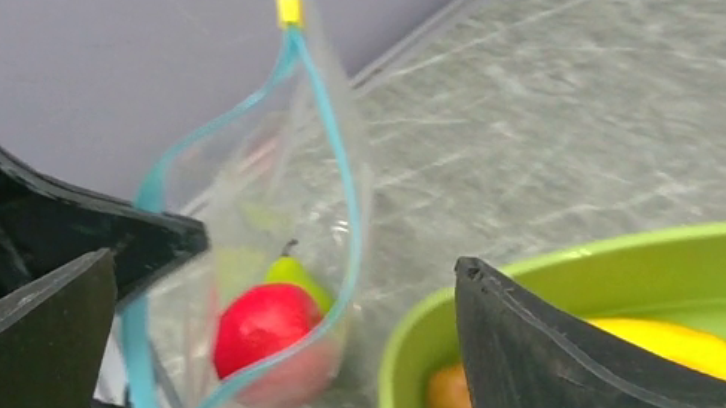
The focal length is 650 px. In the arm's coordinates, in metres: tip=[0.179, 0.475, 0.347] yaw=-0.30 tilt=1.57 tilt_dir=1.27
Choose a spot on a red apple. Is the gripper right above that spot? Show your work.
Red apple: pixel (269, 317)
Going straight down, the gripper lands: below the image
Gap right in the image ≈ -0.093 m
Gap up in the image ≈ 0.104 m
Image right, in the arm's axes = (cos(yaw), sin(yaw)) = (cos(-0.30), sin(-0.30)) = (0.955, -0.296)
Image up, in the arm's axes = (-sin(yaw), cos(yaw)) = (0.296, 0.955)
Move = gap right × image right + gap up × image up = -0.093 × (0.955, -0.296) + 0.104 × (0.296, 0.955) = (-0.058, 0.127) m
Goal = tip + move = (0.179, 0.475) + (-0.058, 0.127) = (0.121, 0.602) m
Length of the move = √((-0.058)² + 0.127²) = 0.140 m
Lined up (within 0.02 m)? 0.140 ≥ 0.02, so no
